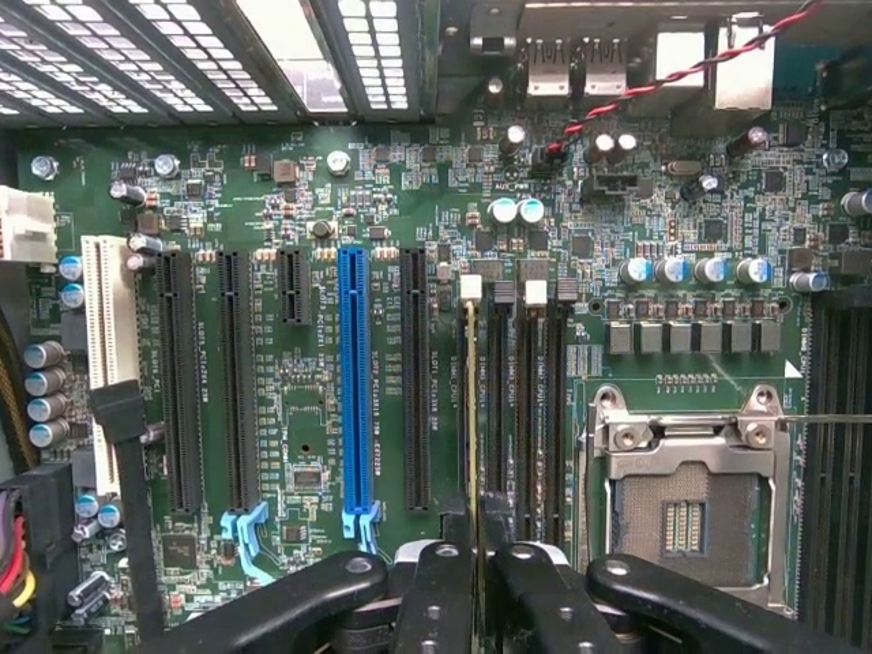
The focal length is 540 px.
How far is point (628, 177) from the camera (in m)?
0.173
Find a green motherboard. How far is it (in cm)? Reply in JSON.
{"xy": [329, 177], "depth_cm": 18.4}
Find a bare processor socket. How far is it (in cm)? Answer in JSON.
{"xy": [688, 504], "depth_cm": 19.1}
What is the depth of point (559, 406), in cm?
18.8
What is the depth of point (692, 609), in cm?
8.6
